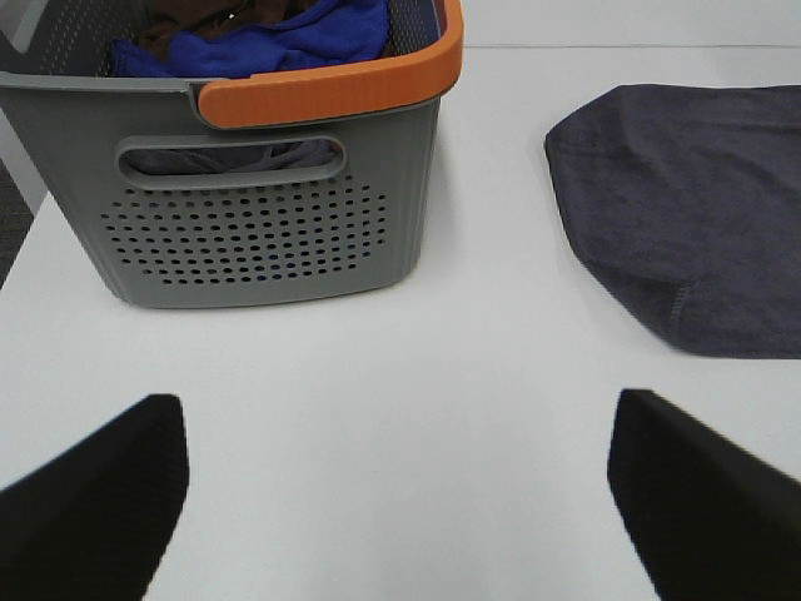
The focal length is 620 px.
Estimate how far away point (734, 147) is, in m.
0.588
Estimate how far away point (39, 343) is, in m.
0.423
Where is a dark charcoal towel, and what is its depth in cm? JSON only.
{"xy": [677, 180], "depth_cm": 55.3}
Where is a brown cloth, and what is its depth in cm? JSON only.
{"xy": [209, 19], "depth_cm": 58.3}
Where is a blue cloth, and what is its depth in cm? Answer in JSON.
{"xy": [341, 31], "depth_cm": 56.9}
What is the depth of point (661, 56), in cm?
69.7
